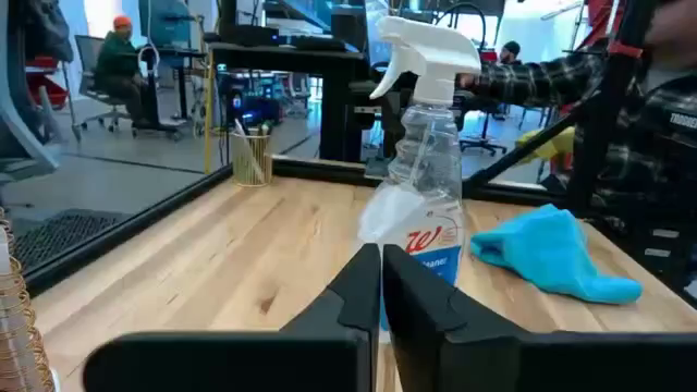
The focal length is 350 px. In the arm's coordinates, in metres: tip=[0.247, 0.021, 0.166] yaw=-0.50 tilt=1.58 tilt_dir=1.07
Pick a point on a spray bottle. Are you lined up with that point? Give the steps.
Spray bottle: at (412, 218)
Spot straight below the gripper: below the image
Error right in the image ≈ 0.041 m
Error up in the image ≈ 0.165 m
Image right, in the arm's axes = (cos(yaw), sin(yaw)) = (cos(-0.50), sin(-0.50)) = (0.878, -0.479)
Image up, in the arm's axes = (-sin(yaw), cos(yaw)) = (0.479, 0.878)
Move = error right × image right + error up × image up = 0.041 × (0.878, -0.479) + 0.165 × (0.479, 0.878) = (0.115, 0.125) m
Goal = tip + move = (0.247, 0.021) + (0.115, 0.125) = (0.362, 0.146) m
Length of the move = √(0.115² + 0.125²) = 0.170 m
Lined up (within 0.02 m)? 0.170 ≥ 0.02, so no
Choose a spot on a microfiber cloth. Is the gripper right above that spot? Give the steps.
Microfiber cloth: at (534, 245)
Spot straight below the gripper: below the image
Error right in the image ≈ 0.227 m
Error up in the image ≈ 0.300 m
Image right, in the arm's axes = (cos(yaw), sin(yaw)) = (cos(-0.50), sin(-0.50)) = (0.878, -0.479)
Image up, in the arm's axes = (-sin(yaw), cos(yaw)) = (0.479, 0.878)
Move = error right × image right + error up × image up = 0.227 × (0.878, -0.479) + 0.300 × (0.479, 0.878) = (0.343, 0.155) m
Goal = tip + move = (0.247, 0.021) + (0.343, 0.155) = (0.590, 0.176) m
Length of the move = √(0.343² + 0.155²) = 0.376 m
Lined up (within 0.02 m)? 0.376 ≥ 0.02, so no
